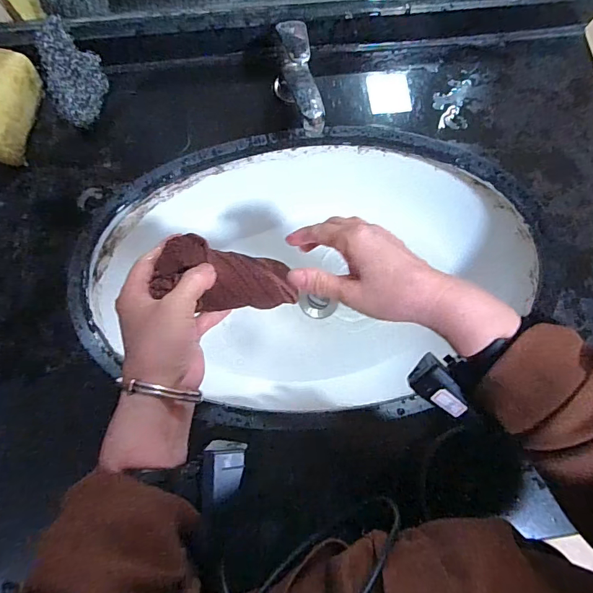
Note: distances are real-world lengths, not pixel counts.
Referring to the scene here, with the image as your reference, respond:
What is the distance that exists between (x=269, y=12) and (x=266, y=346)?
1.337 feet

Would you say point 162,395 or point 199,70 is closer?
point 162,395

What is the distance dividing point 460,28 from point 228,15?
0.274 meters

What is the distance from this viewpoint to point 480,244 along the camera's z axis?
1.814 feet

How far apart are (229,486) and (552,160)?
1.577ft

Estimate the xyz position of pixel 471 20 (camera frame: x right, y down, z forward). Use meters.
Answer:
(0.209, -0.330, 0.474)

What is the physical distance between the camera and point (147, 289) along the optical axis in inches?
12.96

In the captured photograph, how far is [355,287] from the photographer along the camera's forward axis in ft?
1.031

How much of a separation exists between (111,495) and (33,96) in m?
0.437

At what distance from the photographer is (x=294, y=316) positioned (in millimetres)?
594

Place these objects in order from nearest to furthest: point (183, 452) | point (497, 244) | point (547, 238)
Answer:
point (183, 452) < point (547, 238) < point (497, 244)

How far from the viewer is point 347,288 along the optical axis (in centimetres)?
31.7

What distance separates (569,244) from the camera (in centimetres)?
45.0

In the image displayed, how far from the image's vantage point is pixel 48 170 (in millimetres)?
475

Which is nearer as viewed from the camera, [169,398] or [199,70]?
[169,398]

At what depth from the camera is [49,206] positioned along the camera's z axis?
465 mm

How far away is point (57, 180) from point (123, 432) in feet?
1.094

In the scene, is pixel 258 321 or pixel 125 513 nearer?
pixel 125 513

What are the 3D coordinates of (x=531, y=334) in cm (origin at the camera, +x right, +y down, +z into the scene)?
(15.4, 2.4, 27.1)

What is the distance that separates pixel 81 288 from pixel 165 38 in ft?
0.967

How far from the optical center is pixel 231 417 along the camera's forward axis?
430mm

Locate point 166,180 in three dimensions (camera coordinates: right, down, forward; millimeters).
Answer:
(-151, -137, 483)

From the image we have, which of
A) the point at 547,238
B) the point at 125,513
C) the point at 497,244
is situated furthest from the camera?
the point at 497,244
